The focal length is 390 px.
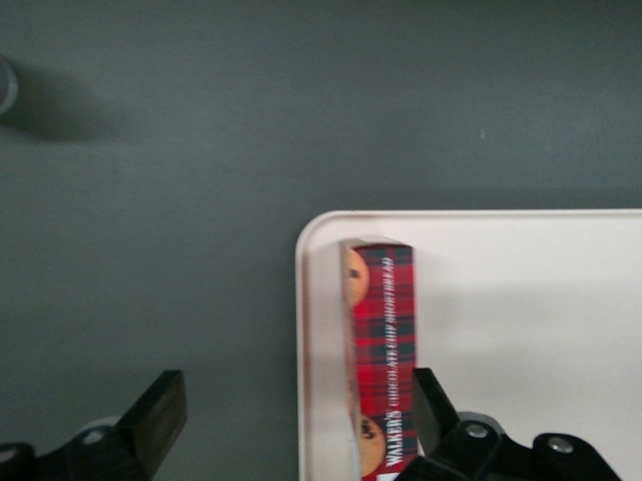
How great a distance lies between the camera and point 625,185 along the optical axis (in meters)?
0.315

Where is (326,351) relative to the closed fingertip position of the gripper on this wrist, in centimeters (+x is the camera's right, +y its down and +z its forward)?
(1.4, 3.2, 14.8)

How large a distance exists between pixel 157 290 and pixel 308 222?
5.14 inches

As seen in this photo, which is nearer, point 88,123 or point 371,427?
point 371,427

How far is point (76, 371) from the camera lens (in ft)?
1.013

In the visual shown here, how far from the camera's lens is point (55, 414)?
30.9 centimetres

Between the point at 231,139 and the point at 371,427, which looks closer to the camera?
the point at 371,427

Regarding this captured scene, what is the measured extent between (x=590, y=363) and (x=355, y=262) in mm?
239

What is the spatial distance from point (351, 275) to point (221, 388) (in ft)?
0.551

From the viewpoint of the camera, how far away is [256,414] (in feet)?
1.044

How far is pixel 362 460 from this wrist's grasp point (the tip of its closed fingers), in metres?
0.104

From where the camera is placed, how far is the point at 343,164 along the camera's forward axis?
12.08 inches

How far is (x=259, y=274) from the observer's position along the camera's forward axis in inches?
12.26

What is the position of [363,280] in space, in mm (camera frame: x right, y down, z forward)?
(23, 20, 222)

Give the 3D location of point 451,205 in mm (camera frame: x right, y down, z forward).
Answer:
(103, -32, 313)

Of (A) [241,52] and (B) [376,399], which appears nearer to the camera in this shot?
(B) [376,399]

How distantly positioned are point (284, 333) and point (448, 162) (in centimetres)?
19.0

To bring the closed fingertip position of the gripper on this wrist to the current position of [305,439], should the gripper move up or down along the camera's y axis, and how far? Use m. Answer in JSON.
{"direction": "down", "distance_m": 0.105}

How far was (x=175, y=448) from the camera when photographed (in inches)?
12.43

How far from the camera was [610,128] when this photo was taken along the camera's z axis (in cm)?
31.3

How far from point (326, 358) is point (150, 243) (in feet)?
0.545

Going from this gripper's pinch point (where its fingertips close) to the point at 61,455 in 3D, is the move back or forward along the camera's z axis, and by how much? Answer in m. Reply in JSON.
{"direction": "back", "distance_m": 0.062}

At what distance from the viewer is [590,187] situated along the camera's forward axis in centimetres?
31.5

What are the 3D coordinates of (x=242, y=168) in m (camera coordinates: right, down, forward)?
(-0.064, -0.060, 0.304)

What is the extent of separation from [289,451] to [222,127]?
0.266 m
